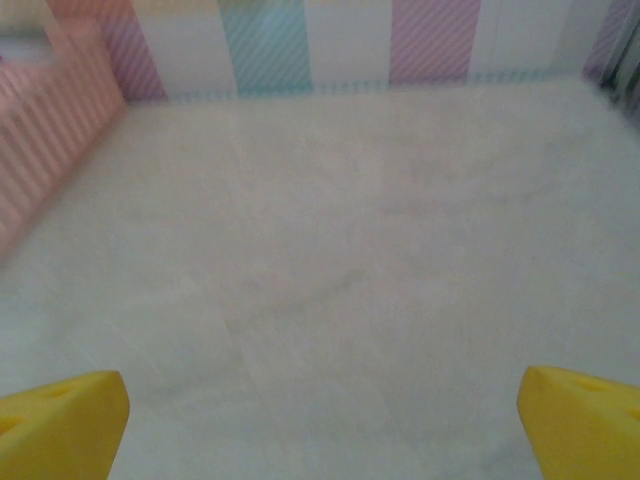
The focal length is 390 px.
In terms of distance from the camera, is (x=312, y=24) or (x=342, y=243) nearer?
(x=342, y=243)

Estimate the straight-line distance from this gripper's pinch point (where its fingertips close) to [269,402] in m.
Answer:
0.132

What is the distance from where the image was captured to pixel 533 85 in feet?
1.330

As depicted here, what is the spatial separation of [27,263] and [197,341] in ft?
0.528

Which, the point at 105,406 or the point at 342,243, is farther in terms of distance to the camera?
the point at 342,243

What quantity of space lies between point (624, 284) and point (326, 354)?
0.190m

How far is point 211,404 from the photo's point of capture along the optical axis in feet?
0.699

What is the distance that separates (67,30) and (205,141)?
178 mm

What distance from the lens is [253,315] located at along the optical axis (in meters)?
0.248

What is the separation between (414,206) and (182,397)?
206 millimetres

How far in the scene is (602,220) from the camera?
27.7 cm

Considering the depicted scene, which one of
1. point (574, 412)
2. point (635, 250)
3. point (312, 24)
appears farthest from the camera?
point (312, 24)

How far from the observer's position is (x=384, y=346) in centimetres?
22.8

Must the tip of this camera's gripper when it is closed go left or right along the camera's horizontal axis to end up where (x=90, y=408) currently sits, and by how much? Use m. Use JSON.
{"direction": "left", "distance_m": 0.049}

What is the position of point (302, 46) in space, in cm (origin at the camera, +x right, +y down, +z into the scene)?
(-1.4, -21.0, 42.2)

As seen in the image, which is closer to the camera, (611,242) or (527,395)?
(527,395)

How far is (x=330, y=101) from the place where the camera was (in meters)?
0.417

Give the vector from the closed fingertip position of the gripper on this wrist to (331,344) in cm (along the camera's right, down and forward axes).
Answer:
(0.8, 2.5, 13.8)

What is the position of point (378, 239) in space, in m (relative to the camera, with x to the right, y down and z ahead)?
(0.045, -0.001, 0.282)

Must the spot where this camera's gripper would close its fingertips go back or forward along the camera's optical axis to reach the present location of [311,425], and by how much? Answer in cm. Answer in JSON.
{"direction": "forward", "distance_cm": 10.9}

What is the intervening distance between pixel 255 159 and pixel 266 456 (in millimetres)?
243

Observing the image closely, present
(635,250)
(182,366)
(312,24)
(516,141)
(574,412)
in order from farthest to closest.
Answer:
(312,24), (516,141), (635,250), (182,366), (574,412)

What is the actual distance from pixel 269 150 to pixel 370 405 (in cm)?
24.1

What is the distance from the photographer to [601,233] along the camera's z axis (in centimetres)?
26.9

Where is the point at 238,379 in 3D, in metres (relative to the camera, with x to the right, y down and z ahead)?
(-0.043, 0.078, 0.221)

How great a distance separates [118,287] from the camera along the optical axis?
272 mm

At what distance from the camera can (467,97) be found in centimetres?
39.9
